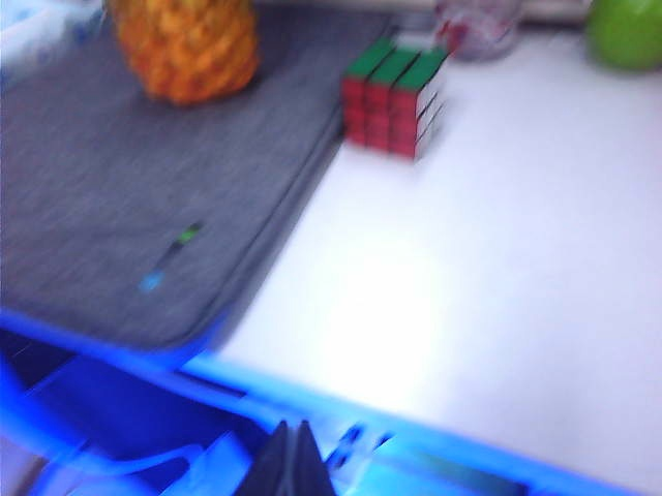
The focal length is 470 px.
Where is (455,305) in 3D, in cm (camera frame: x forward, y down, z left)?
(24.9, 3.1, -6.3)

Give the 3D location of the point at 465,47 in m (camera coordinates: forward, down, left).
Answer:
(0.416, -0.176, -0.114)

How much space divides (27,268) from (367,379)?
0.593 feet

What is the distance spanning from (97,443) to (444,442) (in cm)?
63.2

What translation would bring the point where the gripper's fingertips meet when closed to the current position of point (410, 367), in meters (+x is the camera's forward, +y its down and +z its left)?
(0.130, 0.021, -0.044)

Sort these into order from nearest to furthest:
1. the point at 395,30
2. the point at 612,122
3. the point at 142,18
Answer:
the point at 142,18 < the point at 612,122 < the point at 395,30

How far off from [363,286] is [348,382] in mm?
58

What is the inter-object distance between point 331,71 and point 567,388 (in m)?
0.293

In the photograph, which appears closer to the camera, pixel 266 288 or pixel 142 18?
pixel 266 288

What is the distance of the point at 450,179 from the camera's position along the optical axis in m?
0.321

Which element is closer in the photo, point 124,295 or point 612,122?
point 124,295

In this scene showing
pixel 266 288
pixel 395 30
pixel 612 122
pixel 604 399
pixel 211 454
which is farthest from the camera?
pixel 211 454

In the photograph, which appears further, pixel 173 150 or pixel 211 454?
pixel 211 454

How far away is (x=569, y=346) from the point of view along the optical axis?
22.8 centimetres

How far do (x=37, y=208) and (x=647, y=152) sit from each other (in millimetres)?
399

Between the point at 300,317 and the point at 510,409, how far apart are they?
4.31 inches

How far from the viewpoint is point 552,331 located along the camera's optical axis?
0.770 feet

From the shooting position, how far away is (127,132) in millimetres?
338

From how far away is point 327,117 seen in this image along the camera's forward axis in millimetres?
344

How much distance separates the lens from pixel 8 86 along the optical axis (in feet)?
1.291

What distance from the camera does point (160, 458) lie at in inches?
30.85

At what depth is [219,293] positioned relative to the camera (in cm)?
23.4

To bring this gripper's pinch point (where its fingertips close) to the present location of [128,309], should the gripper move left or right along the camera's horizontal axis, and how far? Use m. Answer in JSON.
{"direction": "left", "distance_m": 0.088}

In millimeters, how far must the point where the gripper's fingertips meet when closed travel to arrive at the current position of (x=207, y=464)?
894

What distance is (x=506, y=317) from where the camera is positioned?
242 mm

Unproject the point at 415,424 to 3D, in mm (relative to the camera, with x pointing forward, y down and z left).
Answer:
(208, 78, -34)

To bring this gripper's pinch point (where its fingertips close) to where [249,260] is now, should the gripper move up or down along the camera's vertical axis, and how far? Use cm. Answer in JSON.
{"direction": "up", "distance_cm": 2.9}
